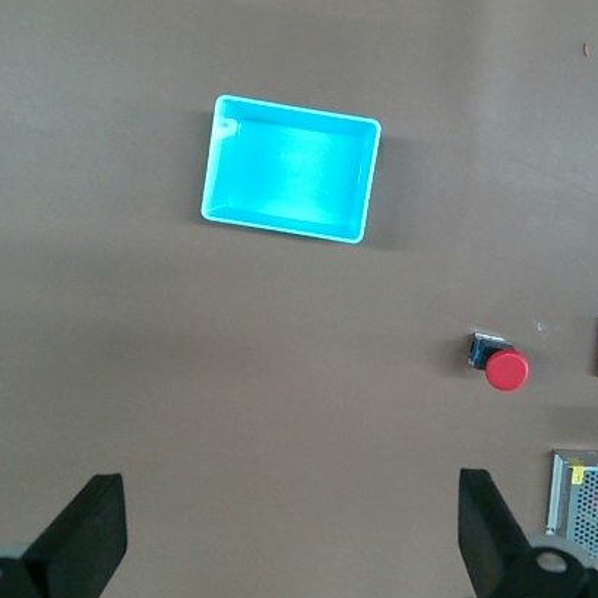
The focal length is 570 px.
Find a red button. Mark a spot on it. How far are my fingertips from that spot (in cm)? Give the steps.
Where the fingertips would meet: at (295, 485), depth: about 16.4 cm
Red button: at (506, 367), depth: about 50.9 cm
Ahead = object depth - fingertip depth = 50.9 - 16.4 = 34.5 cm
Right of the fingertips: about 16.9 cm
Down from the fingertips: about 2.5 cm
Straight-line distance = sqrt(ahead^2 + right^2 + down^2) = sqrt(34.5^2 + 16.9^2 + 2.5^2) = 38.5 cm
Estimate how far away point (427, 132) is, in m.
0.556
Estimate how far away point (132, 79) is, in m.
0.551
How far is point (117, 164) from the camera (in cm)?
56.1
